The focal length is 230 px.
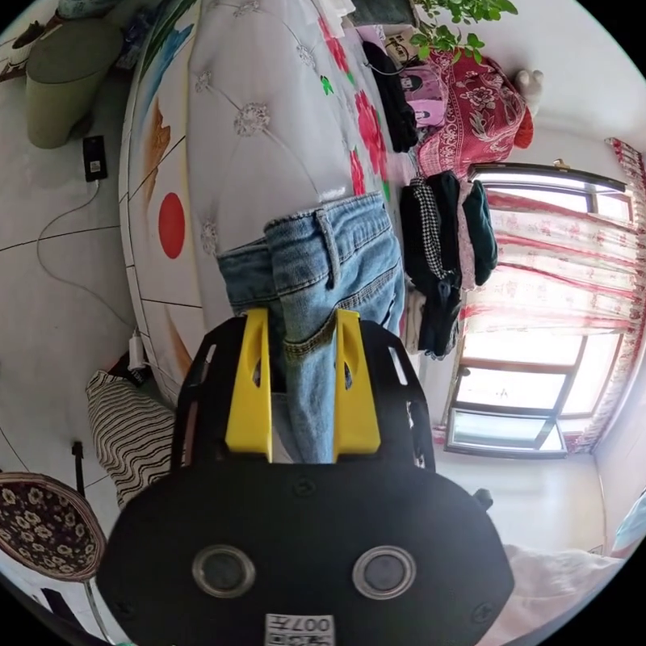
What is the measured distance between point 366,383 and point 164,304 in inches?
13.95

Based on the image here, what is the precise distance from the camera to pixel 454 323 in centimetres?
73.1

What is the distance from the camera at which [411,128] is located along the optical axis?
49.6 cm

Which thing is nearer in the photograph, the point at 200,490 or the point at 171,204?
the point at 200,490

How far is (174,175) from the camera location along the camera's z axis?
0.199m

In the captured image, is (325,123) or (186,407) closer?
(186,407)

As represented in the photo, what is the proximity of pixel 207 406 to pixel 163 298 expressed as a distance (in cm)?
32.1

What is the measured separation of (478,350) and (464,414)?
828 mm

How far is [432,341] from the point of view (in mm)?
771

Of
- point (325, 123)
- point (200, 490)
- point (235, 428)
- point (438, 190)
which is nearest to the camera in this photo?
point (200, 490)

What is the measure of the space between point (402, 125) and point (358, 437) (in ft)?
2.510

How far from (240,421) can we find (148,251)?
378mm

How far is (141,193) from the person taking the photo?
26.4 cm

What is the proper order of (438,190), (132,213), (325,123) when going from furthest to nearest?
(438,190) > (132,213) > (325,123)

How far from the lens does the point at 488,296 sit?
1.680 meters

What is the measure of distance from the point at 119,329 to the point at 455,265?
1097mm

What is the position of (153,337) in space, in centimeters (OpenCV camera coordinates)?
(-35.5, 3.6, 39.3)

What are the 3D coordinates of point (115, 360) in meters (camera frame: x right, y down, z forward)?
(-0.707, 0.141, 0.567)

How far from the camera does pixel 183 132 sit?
17.0 cm

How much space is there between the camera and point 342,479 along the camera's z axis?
0.050 meters

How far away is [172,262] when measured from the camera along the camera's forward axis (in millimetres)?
251

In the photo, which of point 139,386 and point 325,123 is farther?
point 139,386

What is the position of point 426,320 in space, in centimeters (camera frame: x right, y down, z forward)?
(37.4, -0.4, 77.1)
